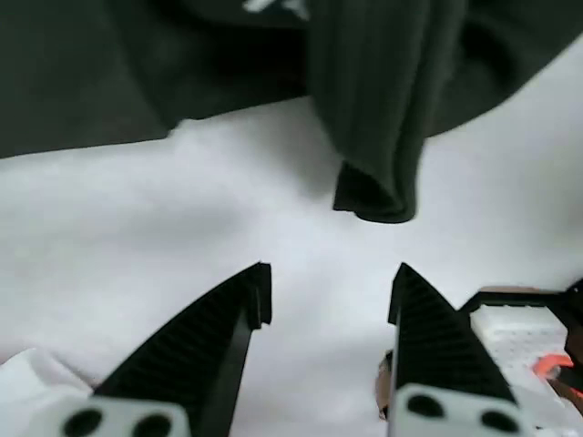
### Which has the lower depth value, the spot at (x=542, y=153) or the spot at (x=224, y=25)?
spot at (x=224, y=25)

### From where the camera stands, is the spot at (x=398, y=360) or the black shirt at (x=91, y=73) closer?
spot at (x=398, y=360)

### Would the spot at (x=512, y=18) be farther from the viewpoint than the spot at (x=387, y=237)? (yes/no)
No

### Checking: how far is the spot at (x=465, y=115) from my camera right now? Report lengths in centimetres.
16

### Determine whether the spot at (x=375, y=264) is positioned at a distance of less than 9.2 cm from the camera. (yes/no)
No

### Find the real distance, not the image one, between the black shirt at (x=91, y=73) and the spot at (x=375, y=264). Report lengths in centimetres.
15

